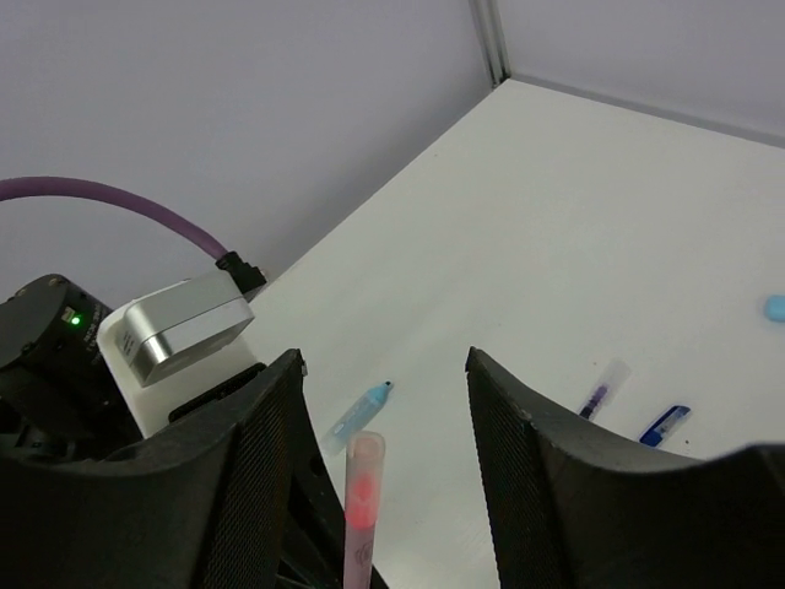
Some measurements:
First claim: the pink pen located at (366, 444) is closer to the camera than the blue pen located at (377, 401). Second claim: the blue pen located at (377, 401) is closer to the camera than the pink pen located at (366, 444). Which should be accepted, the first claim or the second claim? the first claim
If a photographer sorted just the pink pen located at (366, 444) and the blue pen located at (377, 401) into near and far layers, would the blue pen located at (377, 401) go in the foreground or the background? the background
